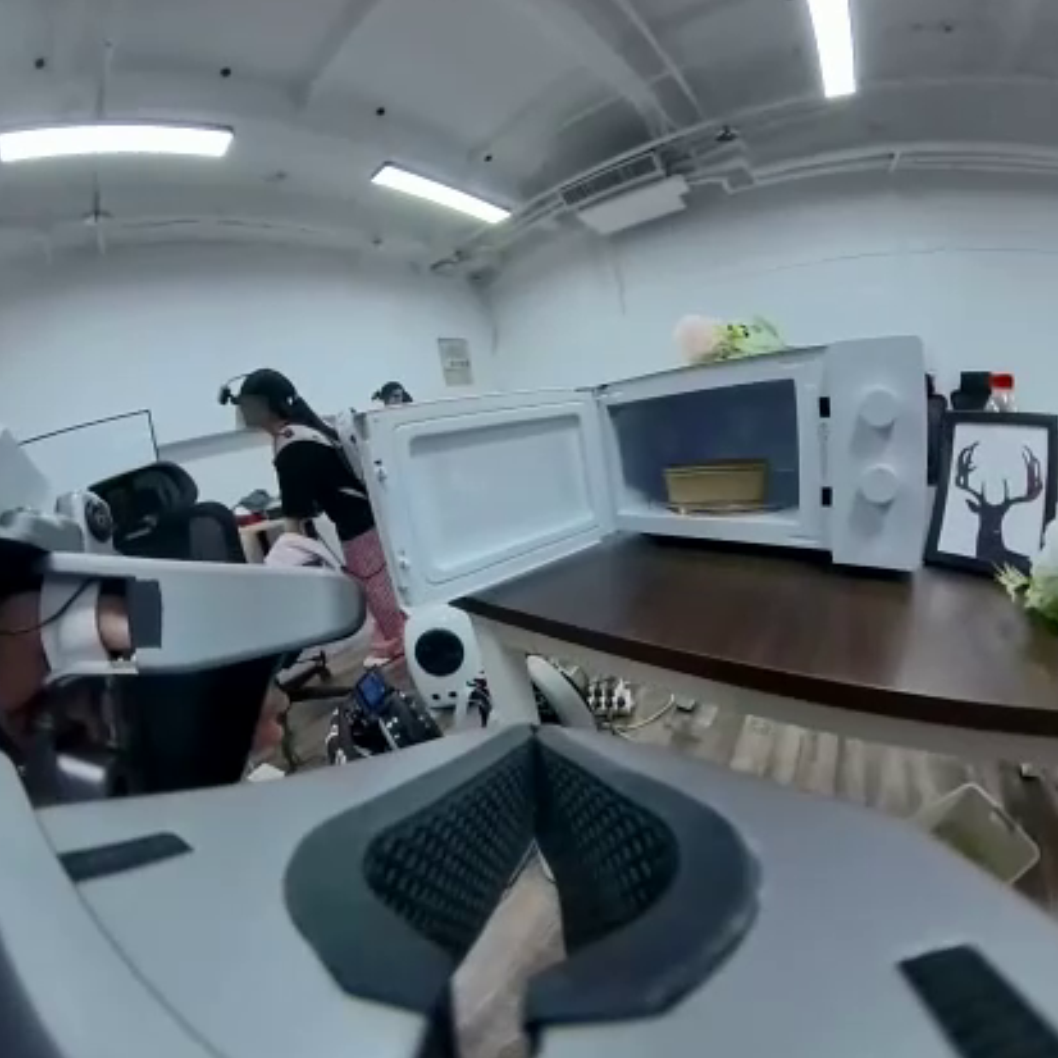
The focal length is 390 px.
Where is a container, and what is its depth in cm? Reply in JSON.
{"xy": [716, 488], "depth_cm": 55.9}
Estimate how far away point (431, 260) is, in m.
3.567
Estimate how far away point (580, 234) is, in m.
3.505
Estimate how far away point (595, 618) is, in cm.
40.2
